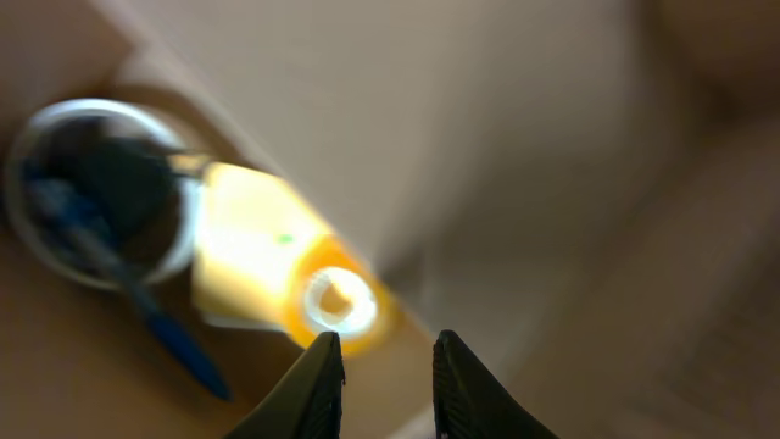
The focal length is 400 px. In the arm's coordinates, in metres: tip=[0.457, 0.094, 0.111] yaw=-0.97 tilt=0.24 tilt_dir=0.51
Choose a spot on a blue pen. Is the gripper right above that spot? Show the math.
Blue pen: at (53, 193)
Going straight down, the gripper lands at: (382, 240)
Error right in the image ≈ -0.157 m
Error up in the image ≈ 0.028 m
Image right, in the arm's axes = (cos(yaw), sin(yaw)) = (cos(-0.97), sin(-0.97)) = (0.565, -0.825)
Image up, in the arm's axes = (-sin(yaw), cos(yaw)) = (0.825, 0.565)
Move = error right · image right + error up · image up = -0.157 · (0.565, -0.825) + 0.028 · (0.825, 0.565) = (-0.066, 0.145) m
New position = tip + move = (0.457, 0.094) + (-0.066, 0.145) = (0.391, 0.239) m
Distance to move = √((-0.066)² + 0.145²) = 0.159 m
Lined up (within 0.02 m)? 0.159 ≥ 0.02, so no
